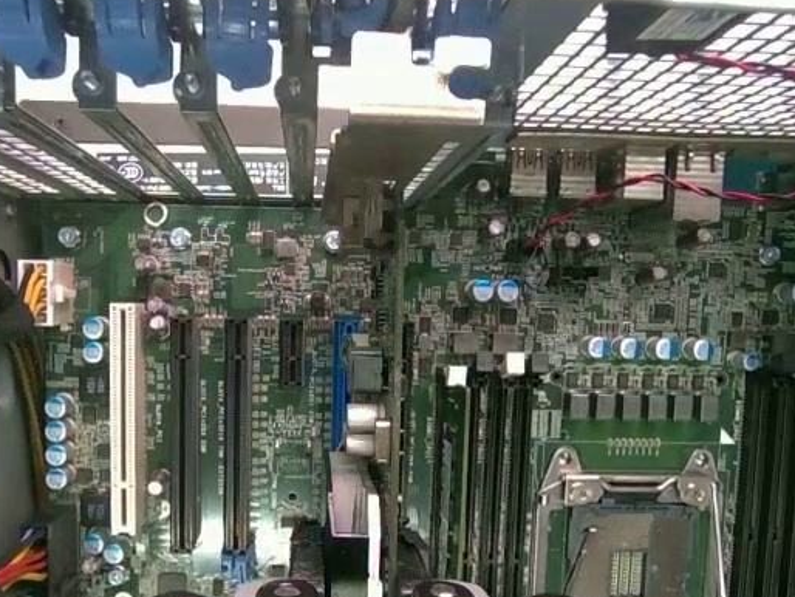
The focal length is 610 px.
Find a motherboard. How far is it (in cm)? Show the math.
Location: (297, 350)
Edges: (48, 371), (745, 421)
Span in the image = √((745 - 48)² + (421 - 371)²) = 699 px
Actual span ≈ 27.6 cm
Distance = focal length × actual span / span in the image = 610 × 27.6 / 699 = 24.1 cm
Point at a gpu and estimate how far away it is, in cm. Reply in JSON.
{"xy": [353, 518], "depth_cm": 13.4}
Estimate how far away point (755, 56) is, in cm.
12.0
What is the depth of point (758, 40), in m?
0.112
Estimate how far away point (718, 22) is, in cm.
9.4
